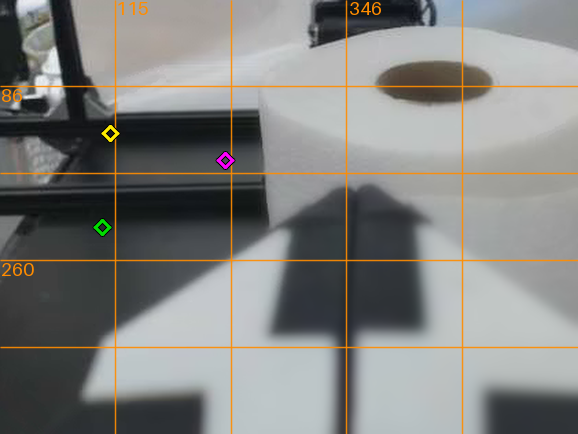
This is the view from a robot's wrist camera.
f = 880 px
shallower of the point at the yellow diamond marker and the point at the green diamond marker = point at the green diamond marker
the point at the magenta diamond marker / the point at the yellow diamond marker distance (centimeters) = 15.4
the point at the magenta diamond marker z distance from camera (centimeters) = 93.3
